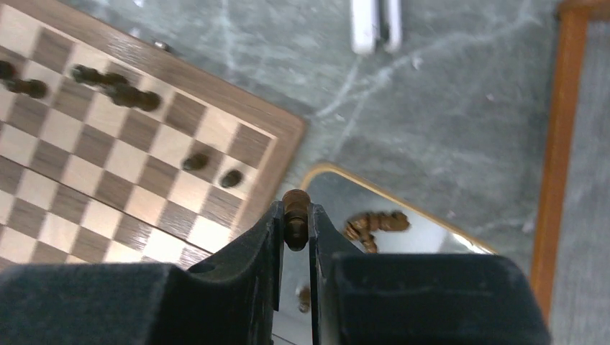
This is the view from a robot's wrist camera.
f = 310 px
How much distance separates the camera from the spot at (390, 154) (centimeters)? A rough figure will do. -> 30 cm
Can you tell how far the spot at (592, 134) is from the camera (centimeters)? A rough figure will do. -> 29 cm
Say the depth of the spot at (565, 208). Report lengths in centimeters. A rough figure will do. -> 30 cm
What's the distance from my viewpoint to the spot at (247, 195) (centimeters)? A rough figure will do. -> 28 cm
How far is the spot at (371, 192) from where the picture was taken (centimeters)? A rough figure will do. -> 30 cm
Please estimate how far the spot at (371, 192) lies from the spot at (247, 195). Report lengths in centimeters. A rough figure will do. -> 12 cm
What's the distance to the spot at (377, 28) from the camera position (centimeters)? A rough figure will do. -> 26 cm
